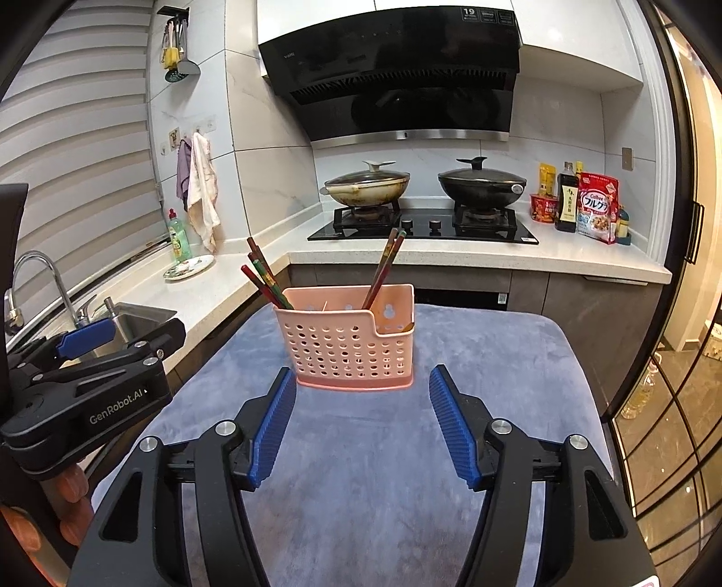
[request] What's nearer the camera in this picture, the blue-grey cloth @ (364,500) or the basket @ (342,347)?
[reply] The blue-grey cloth.
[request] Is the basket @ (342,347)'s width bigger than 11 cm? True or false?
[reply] True.
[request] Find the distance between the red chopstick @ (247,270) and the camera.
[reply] 12.3 in.
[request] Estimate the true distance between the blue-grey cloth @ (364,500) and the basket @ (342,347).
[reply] 7.9 in.
